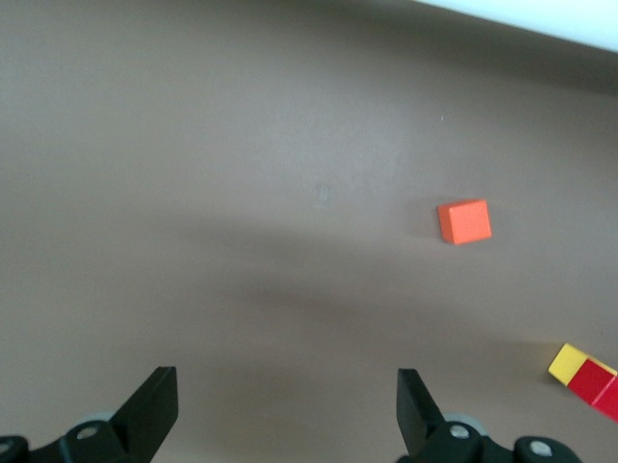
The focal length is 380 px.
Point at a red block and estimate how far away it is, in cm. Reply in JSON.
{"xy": [591, 380], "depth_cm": 48.0}
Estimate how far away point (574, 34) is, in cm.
49.1
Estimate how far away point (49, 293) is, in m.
0.553
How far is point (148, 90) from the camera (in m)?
0.514
